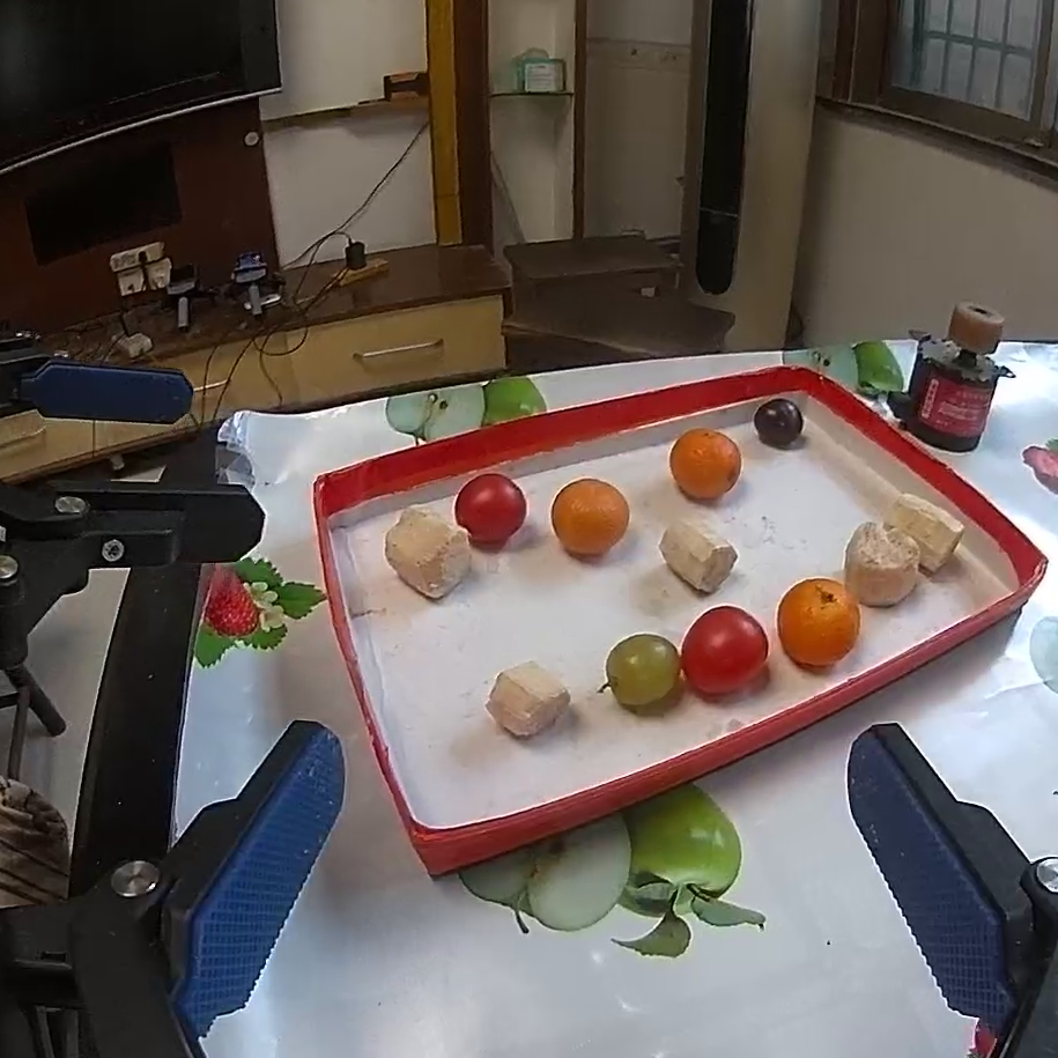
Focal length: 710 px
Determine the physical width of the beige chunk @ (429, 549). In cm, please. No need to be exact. Something like 4 centimetres.
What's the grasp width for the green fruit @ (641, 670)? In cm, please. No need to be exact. Roughly 3 centimetres.
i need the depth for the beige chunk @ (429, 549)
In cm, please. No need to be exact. About 29 centimetres from the camera.
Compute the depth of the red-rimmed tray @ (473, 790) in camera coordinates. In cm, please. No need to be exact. Around 23 centimetres.
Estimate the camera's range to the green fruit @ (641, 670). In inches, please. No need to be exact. 10 inches from the camera.
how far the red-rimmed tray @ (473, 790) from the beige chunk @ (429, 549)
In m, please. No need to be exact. About 0.10 metres apart.
